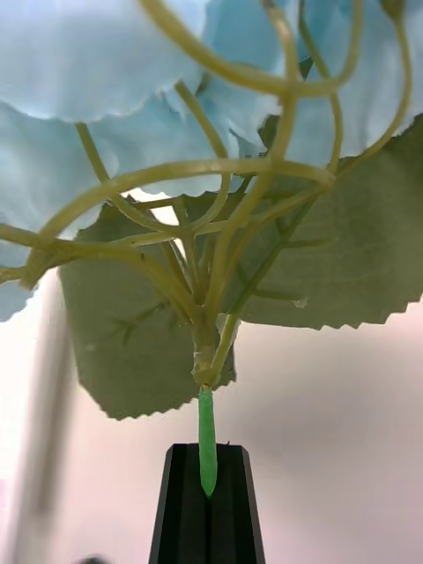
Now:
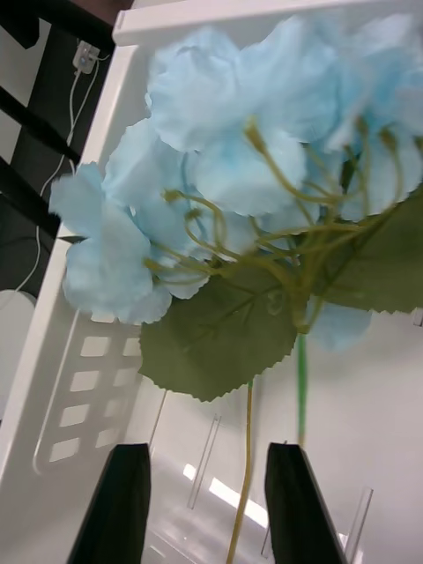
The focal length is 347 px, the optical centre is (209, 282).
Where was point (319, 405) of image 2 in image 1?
out of view
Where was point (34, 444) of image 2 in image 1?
out of view
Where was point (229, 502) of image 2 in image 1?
out of view
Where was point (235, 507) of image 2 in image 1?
out of view
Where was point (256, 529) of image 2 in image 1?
out of view
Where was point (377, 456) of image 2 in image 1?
out of view
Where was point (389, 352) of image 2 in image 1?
out of view
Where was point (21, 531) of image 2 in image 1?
out of view
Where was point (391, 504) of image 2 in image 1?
out of view
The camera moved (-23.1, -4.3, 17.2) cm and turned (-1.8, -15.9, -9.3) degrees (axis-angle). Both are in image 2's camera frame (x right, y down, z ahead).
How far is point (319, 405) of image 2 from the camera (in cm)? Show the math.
Same point in image 1: out of view, so can't triangulate
Depth ≈ 23.2 cm
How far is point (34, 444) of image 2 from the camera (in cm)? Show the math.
Same point in image 1: out of view, so can't triangulate
Depth ≈ 22.5 cm
